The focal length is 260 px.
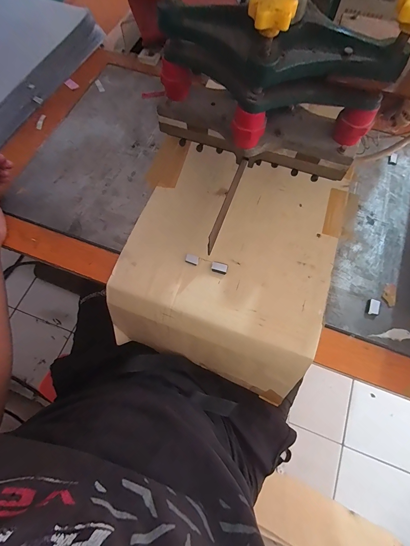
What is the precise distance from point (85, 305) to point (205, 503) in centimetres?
43.8

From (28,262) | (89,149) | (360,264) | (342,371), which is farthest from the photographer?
(28,262)

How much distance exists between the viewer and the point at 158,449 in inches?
11.12

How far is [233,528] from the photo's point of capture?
0.814 ft

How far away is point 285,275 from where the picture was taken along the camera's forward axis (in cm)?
37.9

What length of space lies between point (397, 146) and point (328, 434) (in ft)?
3.530

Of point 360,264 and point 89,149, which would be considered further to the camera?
point 89,149

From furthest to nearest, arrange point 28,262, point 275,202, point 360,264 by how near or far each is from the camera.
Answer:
point 28,262, point 275,202, point 360,264

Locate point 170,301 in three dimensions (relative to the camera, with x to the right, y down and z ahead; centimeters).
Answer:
(-5.0, 4.1, 37.1)

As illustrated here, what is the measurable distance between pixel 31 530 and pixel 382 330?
41.0cm

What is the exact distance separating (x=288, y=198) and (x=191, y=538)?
1.427 ft

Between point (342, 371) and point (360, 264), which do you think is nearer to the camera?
point (342, 371)

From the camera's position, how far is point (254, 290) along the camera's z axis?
37.1cm

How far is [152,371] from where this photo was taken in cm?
40.0

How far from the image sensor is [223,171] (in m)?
0.441

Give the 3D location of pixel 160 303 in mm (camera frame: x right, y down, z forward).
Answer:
(-65, 45, 373)

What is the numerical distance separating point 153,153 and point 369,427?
127.5 centimetres

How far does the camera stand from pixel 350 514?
3.003 feet

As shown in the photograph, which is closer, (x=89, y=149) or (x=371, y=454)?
(x=89, y=149)

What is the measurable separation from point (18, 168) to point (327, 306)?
566 millimetres

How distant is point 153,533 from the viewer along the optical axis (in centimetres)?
20.6

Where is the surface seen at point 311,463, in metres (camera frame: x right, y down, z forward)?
(0.405, 0.730, 0.988)

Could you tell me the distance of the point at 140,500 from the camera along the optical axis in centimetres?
22.8
